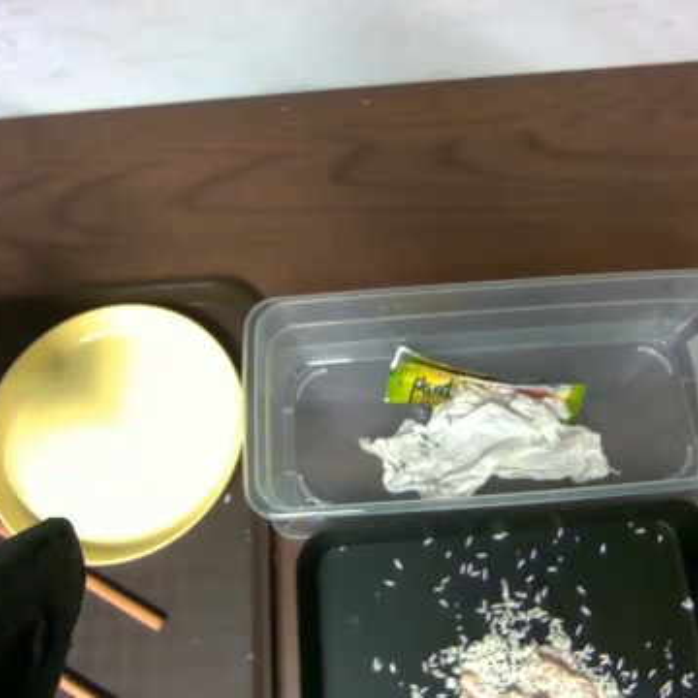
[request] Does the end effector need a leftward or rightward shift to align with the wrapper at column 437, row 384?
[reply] right
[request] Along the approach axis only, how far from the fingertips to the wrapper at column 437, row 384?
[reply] about 33 cm
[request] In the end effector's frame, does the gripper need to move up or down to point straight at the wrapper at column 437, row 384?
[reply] down
